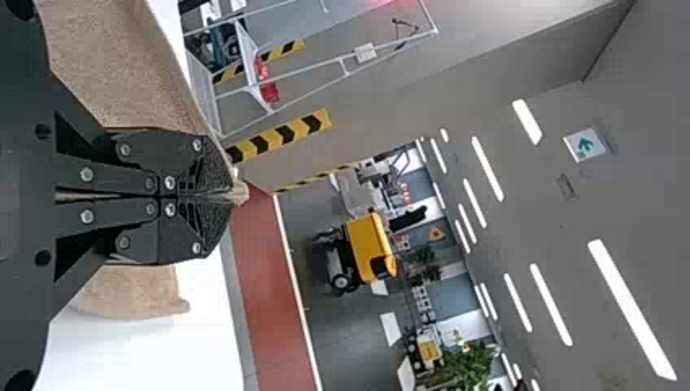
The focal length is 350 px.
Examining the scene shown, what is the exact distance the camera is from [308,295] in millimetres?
3213

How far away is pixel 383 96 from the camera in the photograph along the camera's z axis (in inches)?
87.14

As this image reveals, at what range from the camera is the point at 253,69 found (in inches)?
86.17

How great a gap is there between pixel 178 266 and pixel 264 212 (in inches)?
100.27

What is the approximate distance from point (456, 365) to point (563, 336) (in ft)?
10.337

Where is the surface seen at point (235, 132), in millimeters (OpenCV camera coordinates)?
(-769, -408, 2354)

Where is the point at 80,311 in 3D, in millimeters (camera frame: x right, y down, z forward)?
(-207, 90, 268)

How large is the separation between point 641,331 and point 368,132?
3021 mm

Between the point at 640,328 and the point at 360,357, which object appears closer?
the point at 640,328

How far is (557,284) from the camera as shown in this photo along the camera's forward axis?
16.098 ft

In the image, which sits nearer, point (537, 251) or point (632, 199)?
point (632, 199)

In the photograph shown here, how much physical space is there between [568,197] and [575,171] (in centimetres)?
37.4

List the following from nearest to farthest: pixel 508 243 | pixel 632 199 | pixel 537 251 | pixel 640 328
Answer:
pixel 632 199, pixel 640 328, pixel 537 251, pixel 508 243

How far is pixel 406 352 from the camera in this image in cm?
758.1

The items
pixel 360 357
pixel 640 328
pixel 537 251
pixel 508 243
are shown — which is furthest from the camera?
pixel 508 243

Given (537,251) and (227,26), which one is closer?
(227,26)

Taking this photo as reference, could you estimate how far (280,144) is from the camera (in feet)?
7.635

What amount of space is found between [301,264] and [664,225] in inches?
111.08

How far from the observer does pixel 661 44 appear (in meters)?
1.949

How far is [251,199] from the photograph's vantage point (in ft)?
8.938

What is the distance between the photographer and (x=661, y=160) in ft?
7.340

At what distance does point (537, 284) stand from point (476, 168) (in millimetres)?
2503

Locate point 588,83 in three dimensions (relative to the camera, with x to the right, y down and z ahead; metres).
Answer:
(1.819, -0.841, 2.677)
